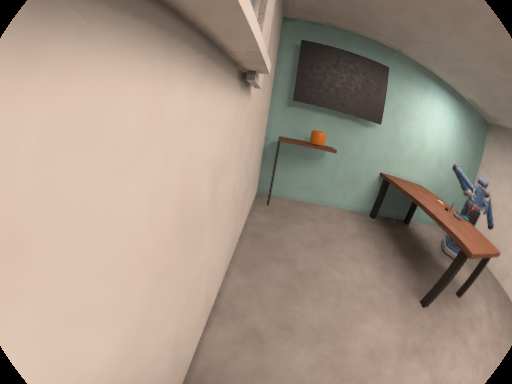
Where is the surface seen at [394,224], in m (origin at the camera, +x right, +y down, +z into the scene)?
(2.381, 0.559, 2.421)

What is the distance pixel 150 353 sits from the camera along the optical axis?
0.305 meters

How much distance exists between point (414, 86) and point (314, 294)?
10.651 ft

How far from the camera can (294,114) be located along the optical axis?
7.520 feet

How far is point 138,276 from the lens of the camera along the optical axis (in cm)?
29.9

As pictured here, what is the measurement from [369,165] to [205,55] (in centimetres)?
274.1

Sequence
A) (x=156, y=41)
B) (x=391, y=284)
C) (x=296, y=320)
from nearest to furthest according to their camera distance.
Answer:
(x=156, y=41), (x=296, y=320), (x=391, y=284)

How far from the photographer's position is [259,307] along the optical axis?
1.096m

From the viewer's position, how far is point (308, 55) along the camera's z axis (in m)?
1.789

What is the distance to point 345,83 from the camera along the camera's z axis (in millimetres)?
1854

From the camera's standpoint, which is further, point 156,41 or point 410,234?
point 410,234

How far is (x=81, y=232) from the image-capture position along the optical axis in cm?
16.0

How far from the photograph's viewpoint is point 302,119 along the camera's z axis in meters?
2.301

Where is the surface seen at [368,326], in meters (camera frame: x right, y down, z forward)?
(0.860, 1.029, 0.911)

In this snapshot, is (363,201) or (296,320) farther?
(363,201)

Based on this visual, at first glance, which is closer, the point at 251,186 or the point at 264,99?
the point at 264,99

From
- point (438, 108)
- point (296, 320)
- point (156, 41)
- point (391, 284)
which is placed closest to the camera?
point (156, 41)

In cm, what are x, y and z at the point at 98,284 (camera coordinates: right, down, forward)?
(-25.7, 15.1, 18.5)

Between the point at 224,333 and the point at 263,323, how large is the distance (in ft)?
0.882

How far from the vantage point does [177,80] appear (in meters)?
0.313

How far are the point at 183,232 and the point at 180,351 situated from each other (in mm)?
585

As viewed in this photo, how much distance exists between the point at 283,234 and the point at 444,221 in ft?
5.812

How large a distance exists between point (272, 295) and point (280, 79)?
250.8cm
